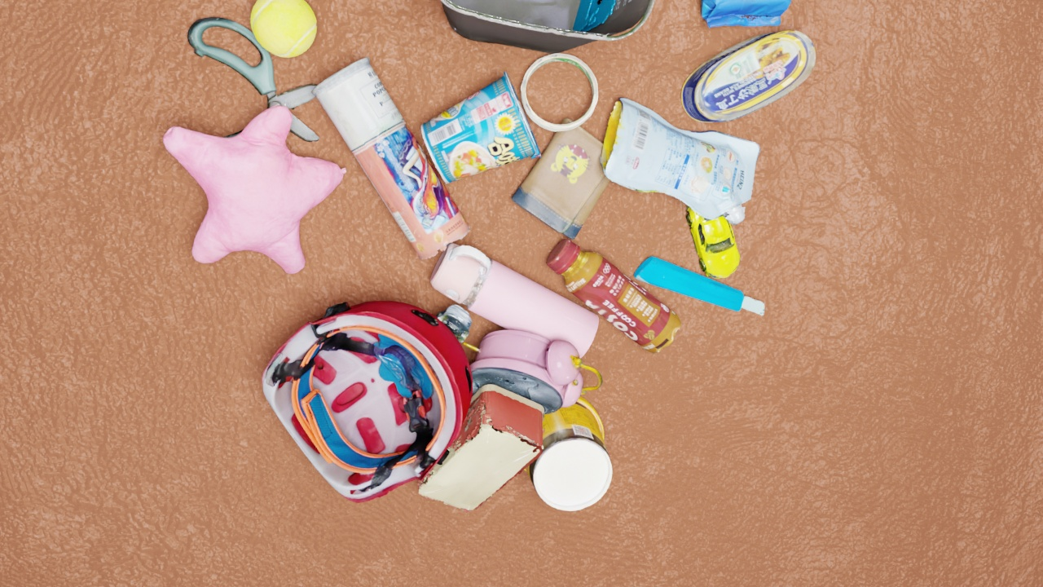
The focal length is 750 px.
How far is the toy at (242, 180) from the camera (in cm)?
80.8
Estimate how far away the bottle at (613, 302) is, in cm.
89.1
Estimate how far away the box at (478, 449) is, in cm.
86.9
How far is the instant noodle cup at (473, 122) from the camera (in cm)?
81.4
